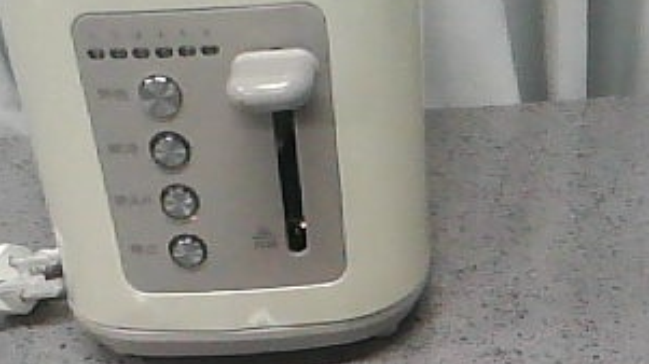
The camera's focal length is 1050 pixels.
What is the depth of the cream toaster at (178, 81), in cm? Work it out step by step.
Real size ≈ 14.0 cm
Opposite edges: (21, 92), (421, 65)
Size in pixels = √((421 - 21)² + (92 - 65)²) = 401 px
Depth = focal length × real size / size in pixels = 1050 × 14.0 / 401 = 36.7 cm
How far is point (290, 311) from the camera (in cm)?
40.6
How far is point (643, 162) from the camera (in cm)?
57.1
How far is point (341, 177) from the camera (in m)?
0.38
